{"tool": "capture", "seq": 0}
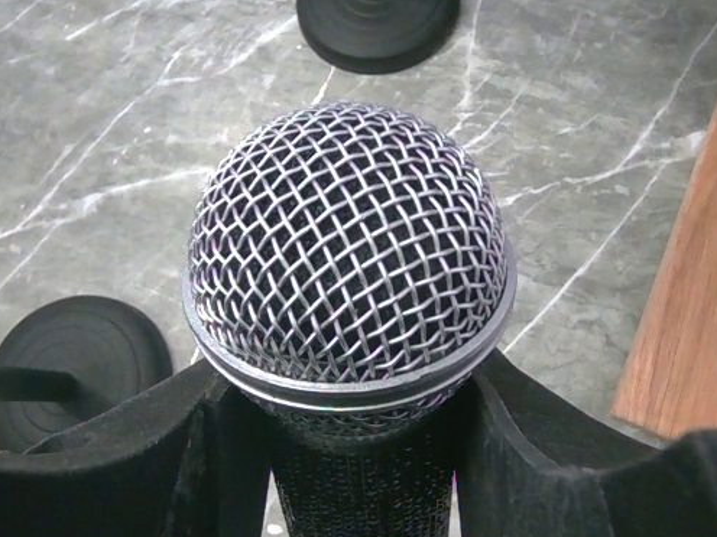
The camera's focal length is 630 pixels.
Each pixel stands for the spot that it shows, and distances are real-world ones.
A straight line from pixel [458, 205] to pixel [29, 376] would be 31.1 centimetres long.
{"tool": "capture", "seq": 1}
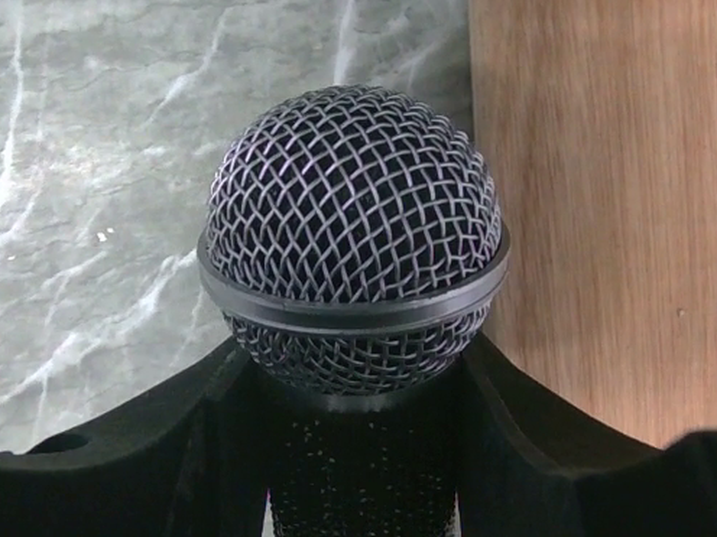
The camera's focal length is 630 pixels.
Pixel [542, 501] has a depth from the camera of 5.6 centimetres.
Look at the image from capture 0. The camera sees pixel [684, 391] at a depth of 32.0 centimetres.
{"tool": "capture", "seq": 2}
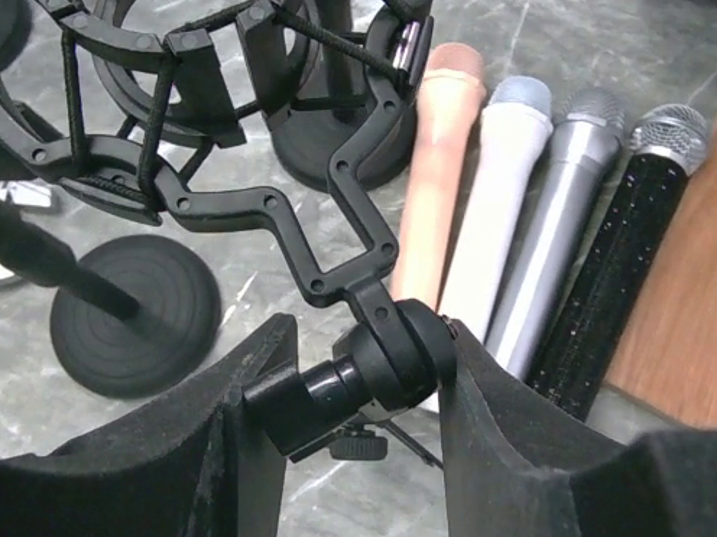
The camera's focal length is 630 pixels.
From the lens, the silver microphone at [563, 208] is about 39.9 centimetres away.
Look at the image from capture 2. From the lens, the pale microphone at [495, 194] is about 40.6 centimetres away.
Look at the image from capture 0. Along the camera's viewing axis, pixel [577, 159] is 37.3 centimetres out.
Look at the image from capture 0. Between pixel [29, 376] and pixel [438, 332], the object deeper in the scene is pixel [29, 376].
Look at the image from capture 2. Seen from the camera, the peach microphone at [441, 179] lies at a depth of 41.4 centimetres.
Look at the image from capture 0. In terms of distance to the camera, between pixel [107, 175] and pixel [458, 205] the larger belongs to pixel [107, 175].
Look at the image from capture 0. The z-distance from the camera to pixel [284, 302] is 8.0 centimetres.
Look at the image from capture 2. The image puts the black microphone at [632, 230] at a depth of 38.7 centimetres.
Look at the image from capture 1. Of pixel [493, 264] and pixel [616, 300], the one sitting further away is pixel [616, 300].
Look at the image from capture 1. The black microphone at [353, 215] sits 8.4 centimetres from the camera.
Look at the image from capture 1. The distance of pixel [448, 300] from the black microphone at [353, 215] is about 1.7 centimetres.
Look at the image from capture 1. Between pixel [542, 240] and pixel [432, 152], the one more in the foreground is pixel [432, 152].
